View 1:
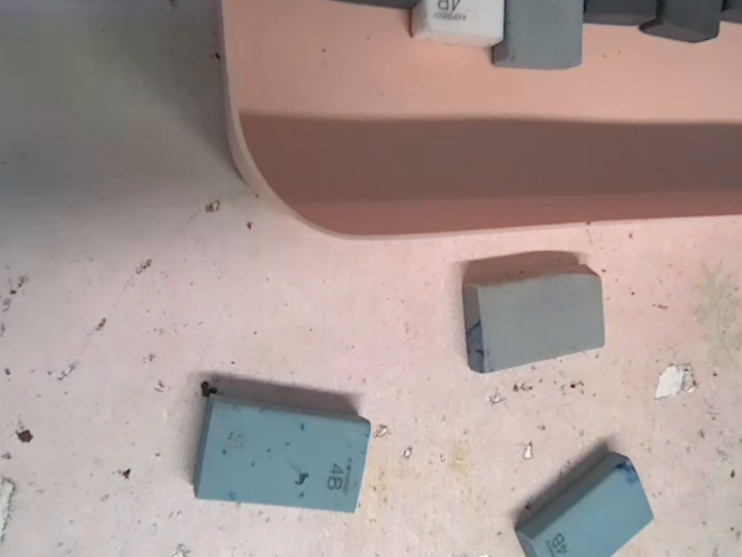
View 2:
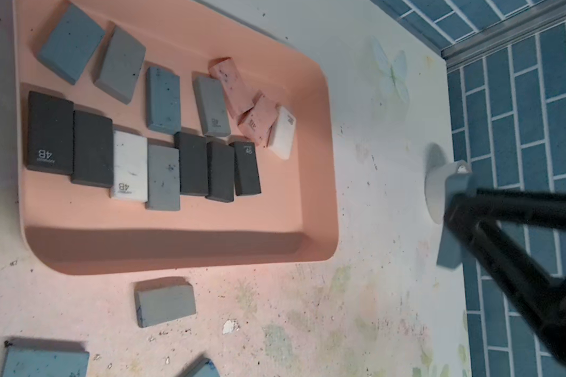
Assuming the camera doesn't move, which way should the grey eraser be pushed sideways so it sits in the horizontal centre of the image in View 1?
Left.
